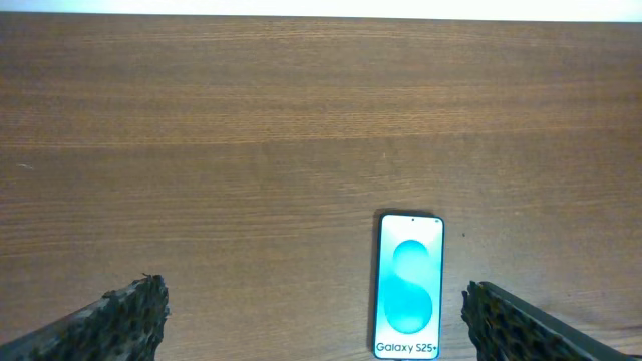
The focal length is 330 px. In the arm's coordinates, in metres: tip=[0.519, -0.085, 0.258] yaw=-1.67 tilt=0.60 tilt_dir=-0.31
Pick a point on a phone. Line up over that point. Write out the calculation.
Phone: at (410, 286)
Where the gripper would land: (286, 241)
Error right in the picture ≈ 0.140 m
Error up in the picture ≈ -0.049 m
Picture right, in the arm's axes = (cos(yaw), sin(yaw)) = (cos(-1.67), sin(-1.67)) = (-0.099, -0.995)
Picture up, in the arm's axes = (-sin(yaw), cos(yaw)) = (0.995, -0.099)
Move = error right · picture right + error up · picture up = 0.140 · (-0.099, -0.995) + (-0.049) · (0.995, -0.099) = (-0.063, -0.134) m
Goal = tip + move = (0.519, -0.085) + (-0.063, -0.134) = (0.456, -0.219) m
Distance to move = √((-0.063)² + (-0.134)²) = 0.148 m
Lined up to begin with (within 0.02 m)? 0.148 ≥ 0.02, so no
